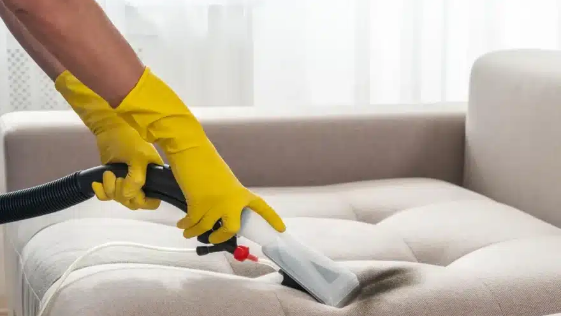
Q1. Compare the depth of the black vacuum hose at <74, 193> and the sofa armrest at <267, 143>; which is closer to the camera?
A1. the black vacuum hose

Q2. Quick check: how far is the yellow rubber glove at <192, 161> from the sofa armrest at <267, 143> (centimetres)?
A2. 78.0 centimetres

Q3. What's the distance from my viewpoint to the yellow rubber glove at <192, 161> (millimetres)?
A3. 2023 millimetres

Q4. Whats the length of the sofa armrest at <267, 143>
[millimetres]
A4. 978 millimetres

